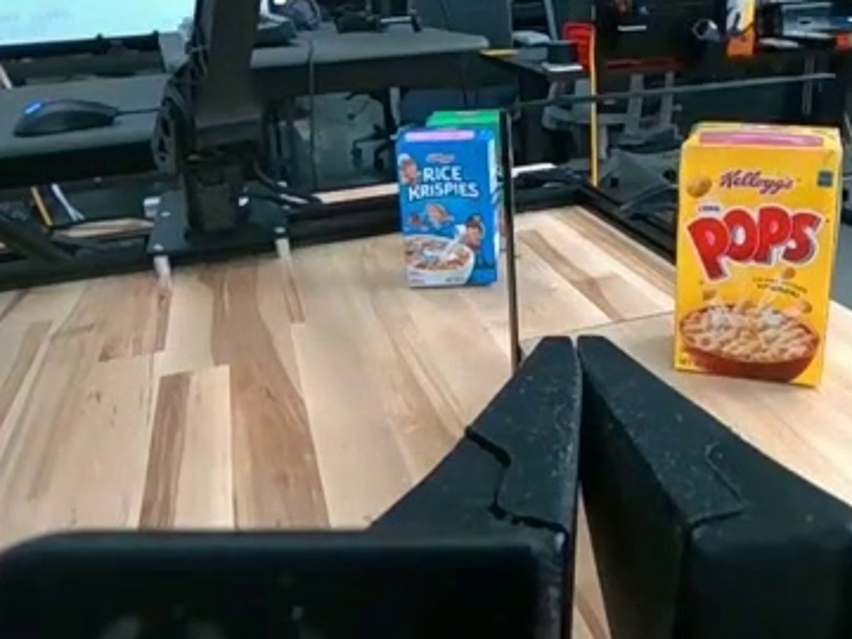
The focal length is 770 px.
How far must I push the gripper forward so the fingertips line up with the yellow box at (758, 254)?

26.0 cm

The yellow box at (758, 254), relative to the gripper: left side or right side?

Right

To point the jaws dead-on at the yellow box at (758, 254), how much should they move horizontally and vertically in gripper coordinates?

11.5 cm right; 8.6 cm down

